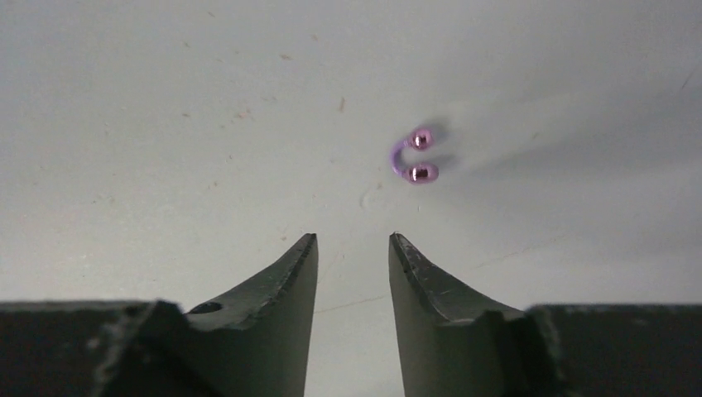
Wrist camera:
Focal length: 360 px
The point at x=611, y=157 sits 19.9 centimeters from the camera.
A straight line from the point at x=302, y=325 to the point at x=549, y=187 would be 16.7 centimeters long.
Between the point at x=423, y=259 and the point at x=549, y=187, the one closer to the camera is the point at x=423, y=259.
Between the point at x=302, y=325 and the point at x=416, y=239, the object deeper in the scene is the point at x=416, y=239.
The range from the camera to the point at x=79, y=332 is 3.3 centimeters.
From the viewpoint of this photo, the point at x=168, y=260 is 21.7 centimeters away.
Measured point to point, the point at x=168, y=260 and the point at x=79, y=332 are 20.6 centimeters apart.
